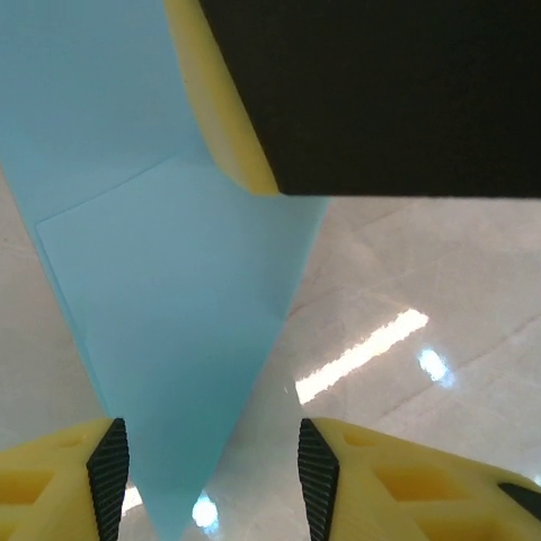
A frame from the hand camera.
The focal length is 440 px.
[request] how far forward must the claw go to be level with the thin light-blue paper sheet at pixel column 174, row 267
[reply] roughly 1.4 in
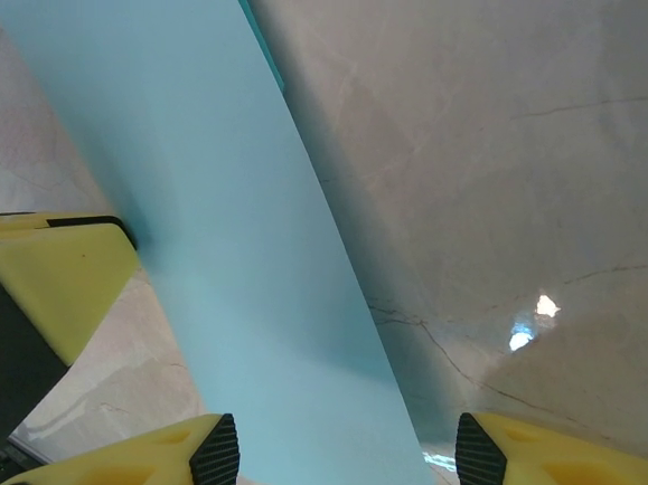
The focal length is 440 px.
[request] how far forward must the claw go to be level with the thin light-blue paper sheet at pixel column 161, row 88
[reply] roughly 2.2 in
